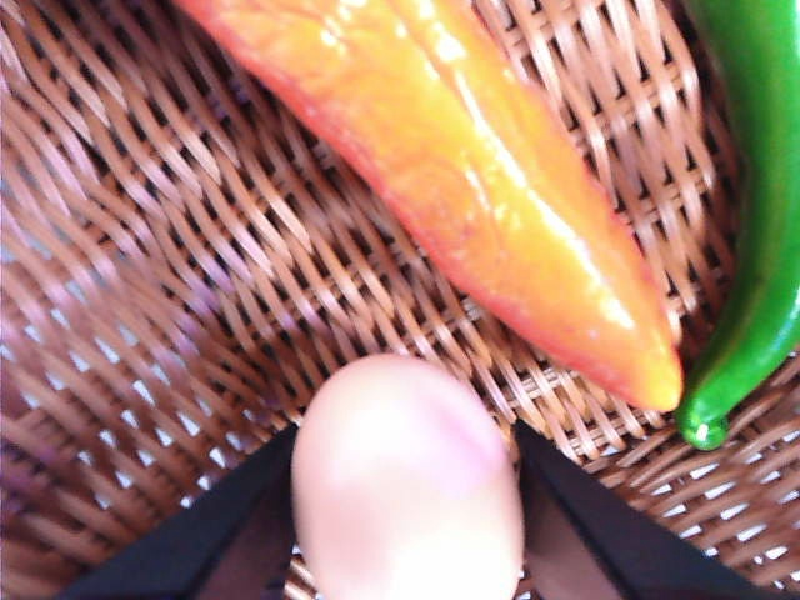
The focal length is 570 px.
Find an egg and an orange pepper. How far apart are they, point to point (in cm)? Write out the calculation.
Egg: at (406, 489), depth ≈ 9.1 cm
Orange pepper: at (475, 188), depth ≈ 9.0 cm
Difference across the image ≈ 4.9 cm
Depth difference = 9.1 - 9.0 = 0.1 cm
Total distance = √(difference across the image² + depth difference²) = √(4.9² + 0.1²) = 4.9 cm
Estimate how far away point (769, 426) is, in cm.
12.7
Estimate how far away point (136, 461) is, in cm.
10.6
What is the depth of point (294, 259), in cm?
12.5
